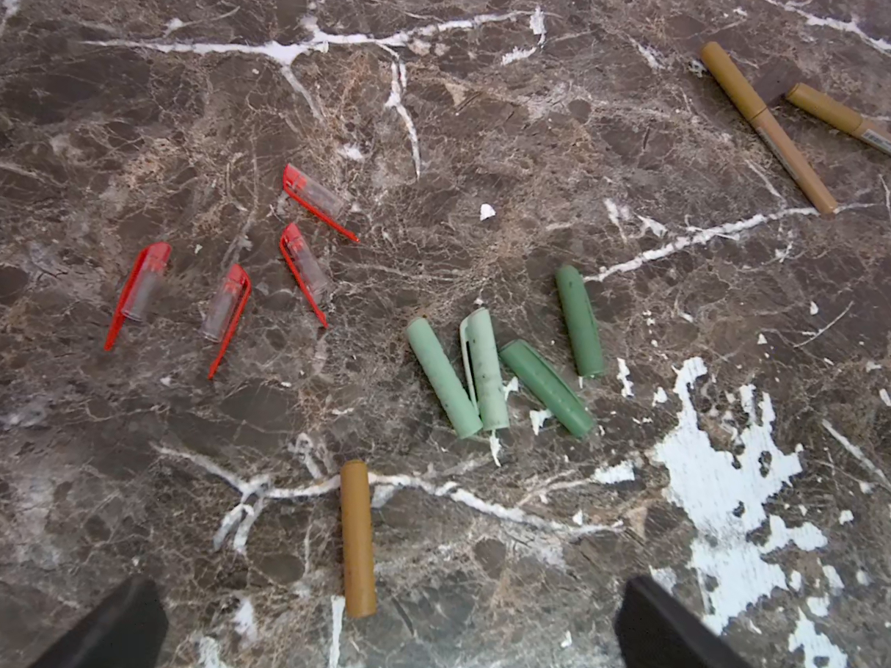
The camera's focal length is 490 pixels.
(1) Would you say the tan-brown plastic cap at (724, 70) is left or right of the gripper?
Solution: right
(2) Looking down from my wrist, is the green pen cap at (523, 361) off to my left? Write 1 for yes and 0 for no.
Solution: 0
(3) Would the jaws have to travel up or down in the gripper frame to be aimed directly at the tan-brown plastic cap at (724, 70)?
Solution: up
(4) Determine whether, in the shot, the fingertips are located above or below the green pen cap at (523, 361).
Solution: below
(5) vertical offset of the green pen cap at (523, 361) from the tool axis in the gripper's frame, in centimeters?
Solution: 4.3 centimeters down
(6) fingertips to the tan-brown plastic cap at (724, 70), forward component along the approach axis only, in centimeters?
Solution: 31.8 centimeters
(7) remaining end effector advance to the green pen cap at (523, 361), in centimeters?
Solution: 15.7 centimeters
